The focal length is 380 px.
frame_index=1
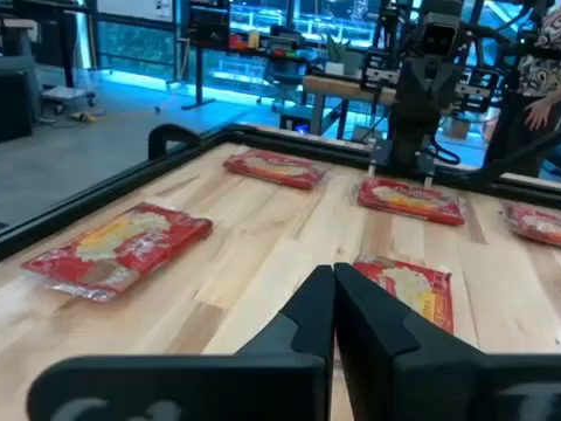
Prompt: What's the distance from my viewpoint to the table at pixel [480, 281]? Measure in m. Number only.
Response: 0.433

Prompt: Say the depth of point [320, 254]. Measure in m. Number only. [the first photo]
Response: 0.453

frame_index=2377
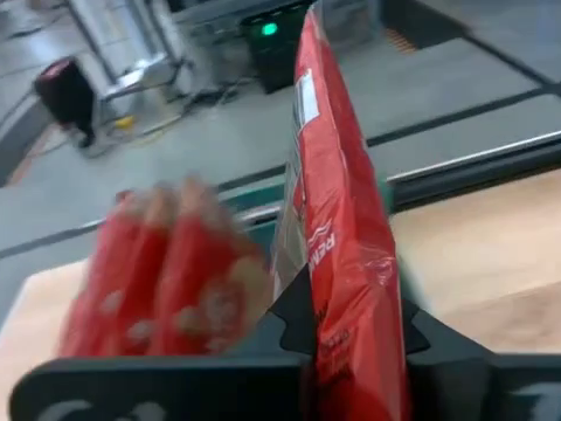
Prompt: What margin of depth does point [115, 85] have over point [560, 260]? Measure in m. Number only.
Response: 2.706

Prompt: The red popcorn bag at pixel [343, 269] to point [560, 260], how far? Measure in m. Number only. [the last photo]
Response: 0.247

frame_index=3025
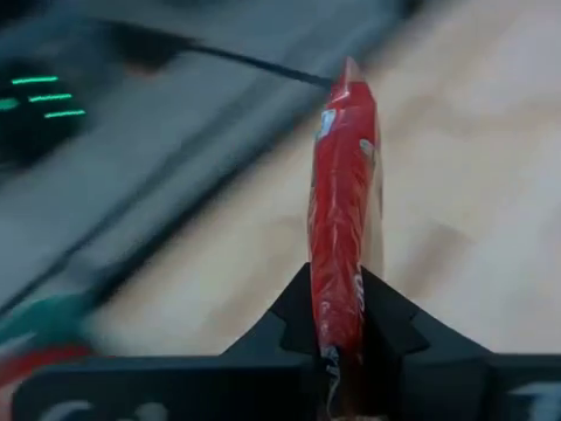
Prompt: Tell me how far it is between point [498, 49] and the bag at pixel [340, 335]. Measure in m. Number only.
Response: 0.480

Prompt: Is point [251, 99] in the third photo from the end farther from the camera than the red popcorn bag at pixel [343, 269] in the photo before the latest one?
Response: Yes

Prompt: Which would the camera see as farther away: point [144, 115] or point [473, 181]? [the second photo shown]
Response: point [144, 115]

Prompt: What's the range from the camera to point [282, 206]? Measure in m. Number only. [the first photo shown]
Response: 0.560

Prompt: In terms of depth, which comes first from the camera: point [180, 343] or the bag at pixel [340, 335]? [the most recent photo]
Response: bag at pixel [340, 335]

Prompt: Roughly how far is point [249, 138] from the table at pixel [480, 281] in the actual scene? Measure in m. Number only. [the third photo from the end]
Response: 0.531

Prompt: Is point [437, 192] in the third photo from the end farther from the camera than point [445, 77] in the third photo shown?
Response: Yes

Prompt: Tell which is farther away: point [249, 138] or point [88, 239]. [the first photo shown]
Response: point [249, 138]

